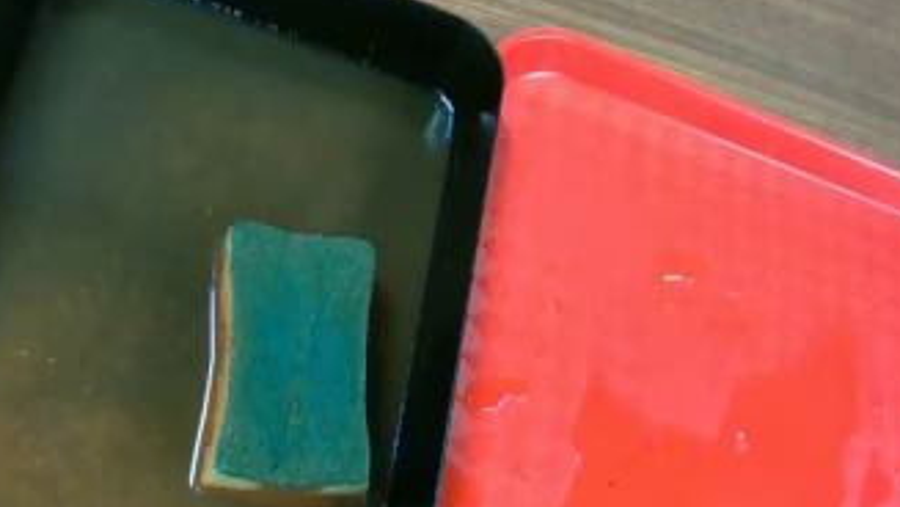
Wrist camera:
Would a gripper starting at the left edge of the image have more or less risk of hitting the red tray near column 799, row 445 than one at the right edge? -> less
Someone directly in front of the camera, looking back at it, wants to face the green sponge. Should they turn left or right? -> right
